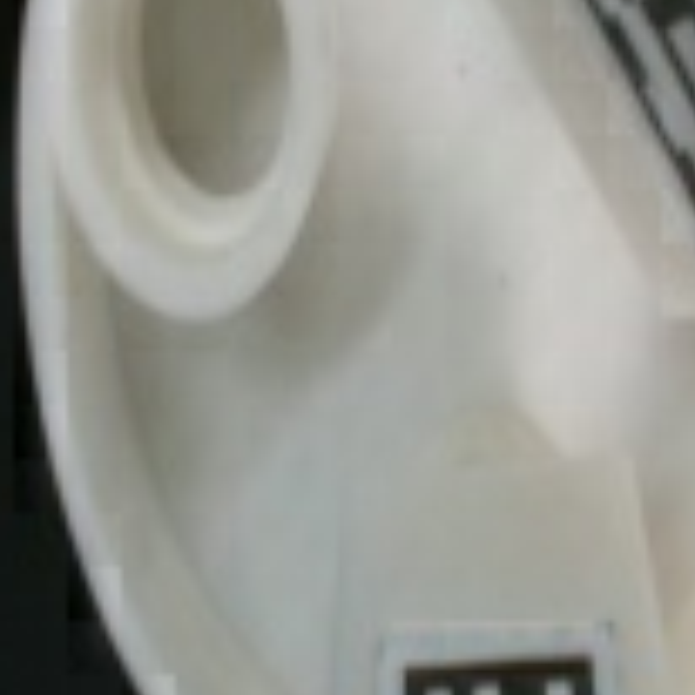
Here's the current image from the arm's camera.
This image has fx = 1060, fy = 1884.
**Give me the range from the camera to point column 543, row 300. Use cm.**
15.4cm

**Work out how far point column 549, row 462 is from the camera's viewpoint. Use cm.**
13.0cm

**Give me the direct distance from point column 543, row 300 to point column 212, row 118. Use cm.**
5.0cm

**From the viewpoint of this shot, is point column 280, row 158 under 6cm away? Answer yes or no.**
no

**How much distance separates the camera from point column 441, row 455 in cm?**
15.7cm

